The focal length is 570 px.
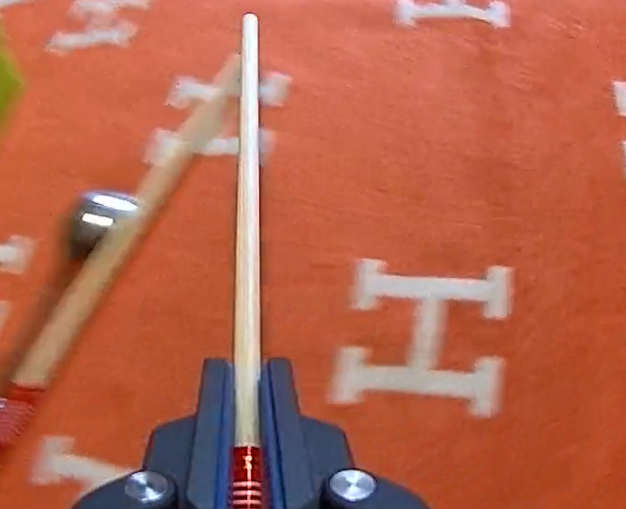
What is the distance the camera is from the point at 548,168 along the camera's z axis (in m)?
0.174

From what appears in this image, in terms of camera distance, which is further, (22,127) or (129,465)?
(22,127)

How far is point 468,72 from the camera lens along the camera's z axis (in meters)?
0.197

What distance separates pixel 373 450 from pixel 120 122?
161 millimetres

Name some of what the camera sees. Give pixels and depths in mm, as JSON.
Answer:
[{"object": "small metal spoon", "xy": [100, 215], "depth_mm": 192}]

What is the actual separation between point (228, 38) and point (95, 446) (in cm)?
17.1

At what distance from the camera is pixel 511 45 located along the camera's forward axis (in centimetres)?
19.9

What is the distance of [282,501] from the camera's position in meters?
0.079

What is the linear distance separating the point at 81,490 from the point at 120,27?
8.27 inches

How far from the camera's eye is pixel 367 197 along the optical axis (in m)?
0.182

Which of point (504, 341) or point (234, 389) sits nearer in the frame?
point (234, 389)

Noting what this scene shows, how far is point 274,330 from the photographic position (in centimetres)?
16.7

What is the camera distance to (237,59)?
0.728 ft

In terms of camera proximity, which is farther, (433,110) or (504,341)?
(433,110)

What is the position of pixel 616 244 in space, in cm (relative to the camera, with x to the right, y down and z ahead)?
(9.5, -0.2, 15.8)

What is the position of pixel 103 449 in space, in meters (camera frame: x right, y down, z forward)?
(-0.063, 0.061, 0.158)

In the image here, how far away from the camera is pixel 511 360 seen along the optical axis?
0.492 feet

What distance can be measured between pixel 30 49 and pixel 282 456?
26.6 centimetres
